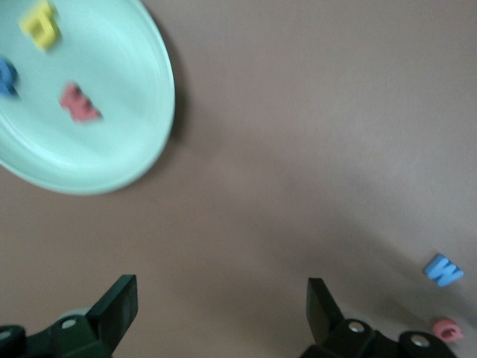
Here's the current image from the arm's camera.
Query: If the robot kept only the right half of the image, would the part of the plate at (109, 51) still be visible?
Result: no
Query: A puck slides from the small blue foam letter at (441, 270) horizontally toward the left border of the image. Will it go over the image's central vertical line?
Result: yes
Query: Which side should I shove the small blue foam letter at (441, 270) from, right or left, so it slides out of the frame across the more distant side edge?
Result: right
